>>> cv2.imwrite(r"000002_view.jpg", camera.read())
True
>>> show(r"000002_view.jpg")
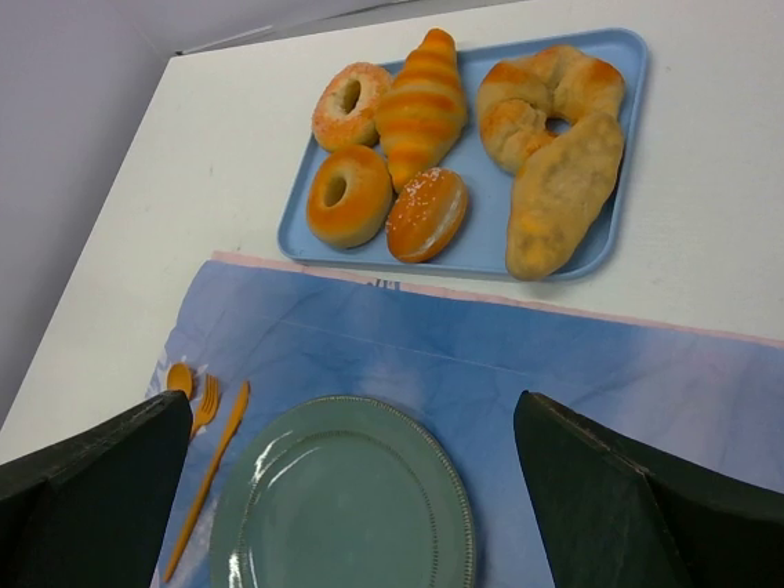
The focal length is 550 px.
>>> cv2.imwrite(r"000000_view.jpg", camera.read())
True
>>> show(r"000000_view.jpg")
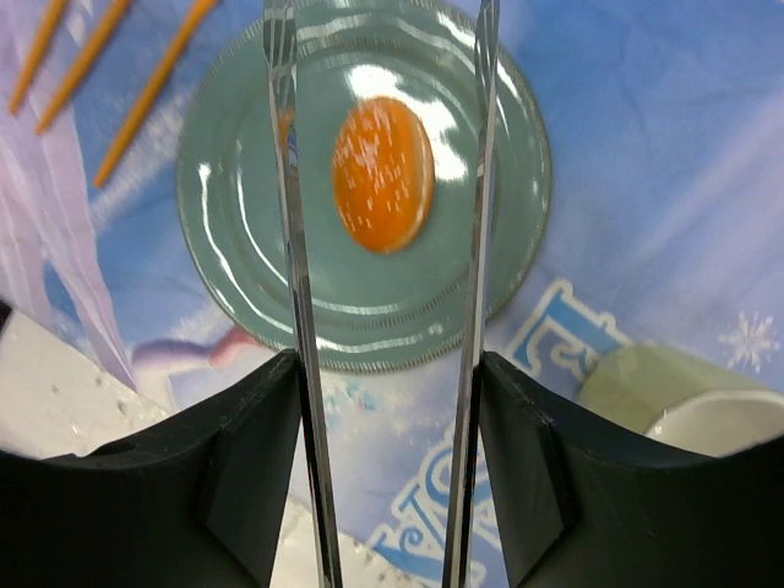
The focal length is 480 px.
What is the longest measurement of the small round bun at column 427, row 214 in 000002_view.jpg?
8.2 cm
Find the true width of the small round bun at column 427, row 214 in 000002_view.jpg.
5.5 cm
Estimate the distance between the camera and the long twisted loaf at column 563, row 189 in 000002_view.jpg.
36.9 cm
